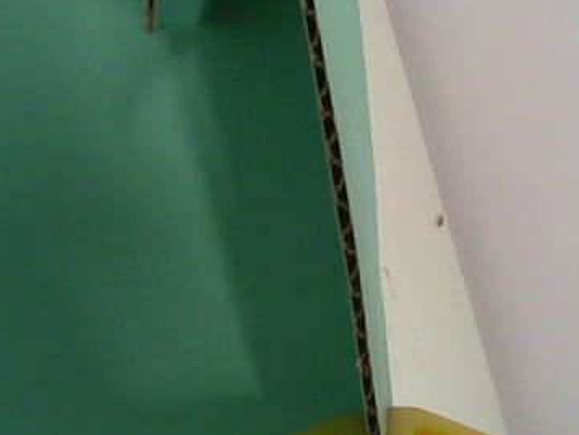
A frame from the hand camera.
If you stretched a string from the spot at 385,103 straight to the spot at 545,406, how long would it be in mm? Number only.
280
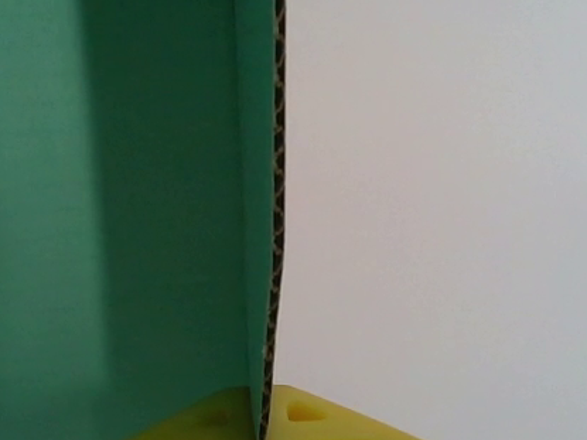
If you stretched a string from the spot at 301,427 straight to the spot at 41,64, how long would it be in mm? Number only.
66
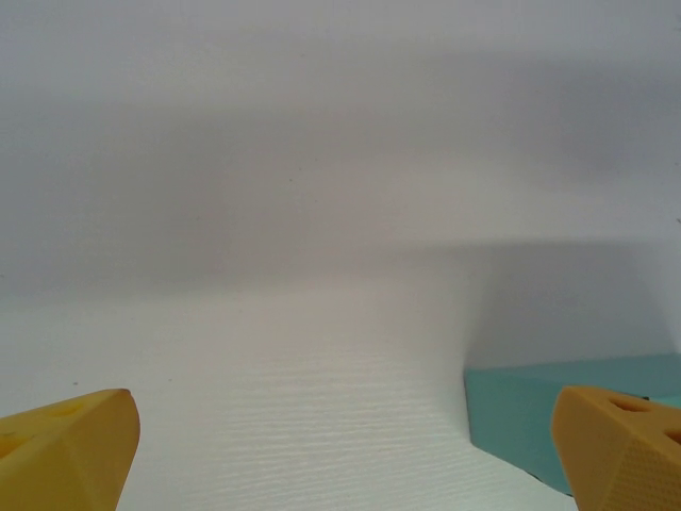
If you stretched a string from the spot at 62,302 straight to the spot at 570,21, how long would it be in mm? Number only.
372
